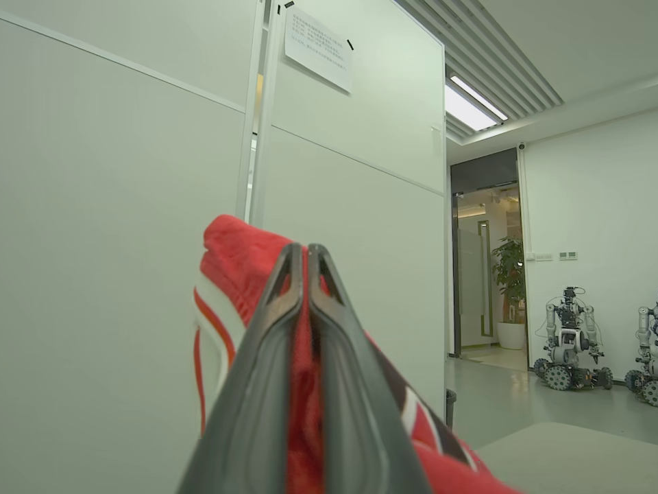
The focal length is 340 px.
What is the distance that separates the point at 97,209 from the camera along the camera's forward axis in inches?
25.97

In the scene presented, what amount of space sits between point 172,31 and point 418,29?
122.3 centimetres

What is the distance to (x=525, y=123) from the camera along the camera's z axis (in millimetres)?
3691

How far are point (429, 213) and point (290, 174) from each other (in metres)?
0.736

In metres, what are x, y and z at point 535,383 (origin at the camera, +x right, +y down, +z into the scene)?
(1.930, 1.274, 3.319)

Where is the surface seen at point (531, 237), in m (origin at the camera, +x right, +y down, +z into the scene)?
(2.239, -0.115, 3.913)

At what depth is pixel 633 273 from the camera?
322.5cm

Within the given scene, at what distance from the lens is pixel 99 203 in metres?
0.662

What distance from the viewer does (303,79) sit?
3.567ft

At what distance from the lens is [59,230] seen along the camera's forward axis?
60.8cm

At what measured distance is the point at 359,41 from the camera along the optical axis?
129.3 centimetres

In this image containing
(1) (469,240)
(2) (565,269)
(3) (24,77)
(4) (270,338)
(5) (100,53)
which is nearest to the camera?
(4) (270,338)

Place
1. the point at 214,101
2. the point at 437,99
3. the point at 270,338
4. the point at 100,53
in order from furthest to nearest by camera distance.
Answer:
1. the point at 437,99
2. the point at 214,101
3. the point at 100,53
4. the point at 270,338

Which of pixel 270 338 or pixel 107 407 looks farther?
pixel 107 407

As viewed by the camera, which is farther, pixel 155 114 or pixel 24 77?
pixel 155 114

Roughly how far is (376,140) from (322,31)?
43.8 centimetres

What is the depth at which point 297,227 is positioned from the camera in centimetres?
102.2

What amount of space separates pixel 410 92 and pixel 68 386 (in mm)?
1575

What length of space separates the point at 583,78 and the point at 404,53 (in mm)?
2514

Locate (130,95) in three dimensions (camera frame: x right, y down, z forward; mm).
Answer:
(-467, -359, 726)

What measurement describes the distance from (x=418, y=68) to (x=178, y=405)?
1627 mm

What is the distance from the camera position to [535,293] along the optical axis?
3.821 metres

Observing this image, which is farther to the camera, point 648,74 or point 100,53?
point 648,74
